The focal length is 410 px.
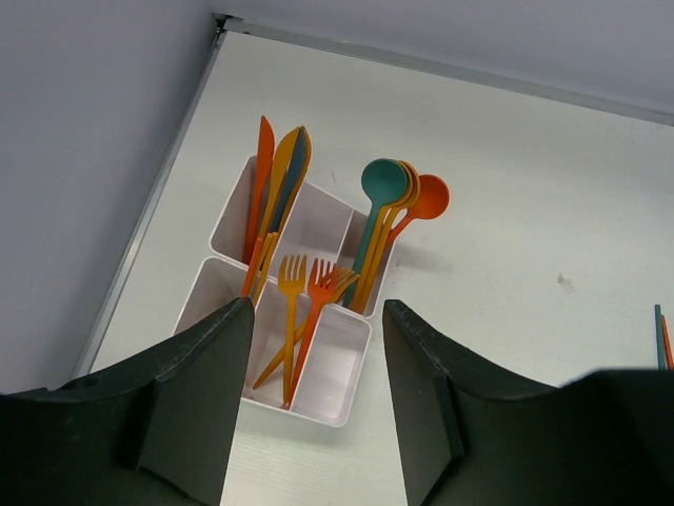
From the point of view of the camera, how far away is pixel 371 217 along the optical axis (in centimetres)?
39.0

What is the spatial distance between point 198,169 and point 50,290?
0.676 feet

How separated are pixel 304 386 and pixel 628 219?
436 millimetres

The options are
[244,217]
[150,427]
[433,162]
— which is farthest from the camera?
[433,162]

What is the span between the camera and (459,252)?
47.5cm

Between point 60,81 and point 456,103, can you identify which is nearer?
point 60,81

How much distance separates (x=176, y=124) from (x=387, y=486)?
50.6cm

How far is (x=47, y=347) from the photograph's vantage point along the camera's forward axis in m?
0.403

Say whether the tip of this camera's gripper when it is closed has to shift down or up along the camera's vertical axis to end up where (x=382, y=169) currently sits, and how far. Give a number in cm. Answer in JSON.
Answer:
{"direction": "up", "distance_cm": 9.7}

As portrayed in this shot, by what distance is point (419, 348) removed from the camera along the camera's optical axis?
0.095 metres

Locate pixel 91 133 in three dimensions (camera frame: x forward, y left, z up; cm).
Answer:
(39.8, 23.6, 12.3)

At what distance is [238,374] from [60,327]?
377mm

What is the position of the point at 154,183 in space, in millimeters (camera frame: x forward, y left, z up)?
(516, 225, 95)

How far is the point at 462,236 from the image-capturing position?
482 mm

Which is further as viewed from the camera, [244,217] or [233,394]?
[244,217]

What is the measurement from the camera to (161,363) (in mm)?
86

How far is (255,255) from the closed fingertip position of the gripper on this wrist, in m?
0.171

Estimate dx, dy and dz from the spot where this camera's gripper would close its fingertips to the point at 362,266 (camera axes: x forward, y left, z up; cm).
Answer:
(25.8, -3.5, 1.0)

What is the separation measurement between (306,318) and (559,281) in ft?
0.999

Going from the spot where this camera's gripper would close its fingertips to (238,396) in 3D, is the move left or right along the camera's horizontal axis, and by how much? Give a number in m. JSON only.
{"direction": "left", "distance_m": 0.025}

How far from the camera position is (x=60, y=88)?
34.7cm

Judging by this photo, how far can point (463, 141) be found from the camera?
0.526 metres

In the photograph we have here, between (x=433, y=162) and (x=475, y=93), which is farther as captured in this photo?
(x=475, y=93)

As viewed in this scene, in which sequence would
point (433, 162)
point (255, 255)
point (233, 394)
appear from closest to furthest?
point (233, 394), point (255, 255), point (433, 162)

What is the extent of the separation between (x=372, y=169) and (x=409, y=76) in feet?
0.863

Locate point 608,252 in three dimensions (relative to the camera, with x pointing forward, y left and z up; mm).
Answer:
(482, -326, 8)

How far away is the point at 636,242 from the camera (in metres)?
0.488
